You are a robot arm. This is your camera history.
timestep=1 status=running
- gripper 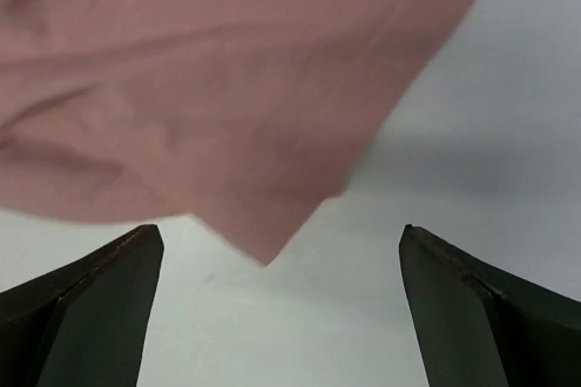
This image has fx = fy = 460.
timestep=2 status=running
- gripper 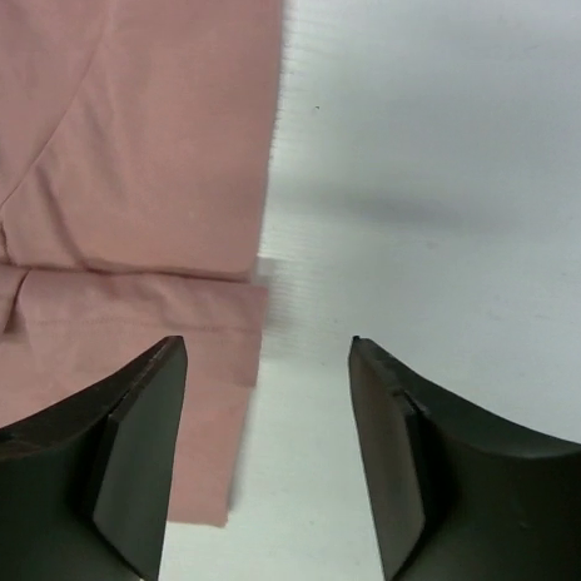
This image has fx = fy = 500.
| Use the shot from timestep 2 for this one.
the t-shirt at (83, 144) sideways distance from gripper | Left 9 centimetres |
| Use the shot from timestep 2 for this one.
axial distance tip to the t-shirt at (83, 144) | 12 centimetres |
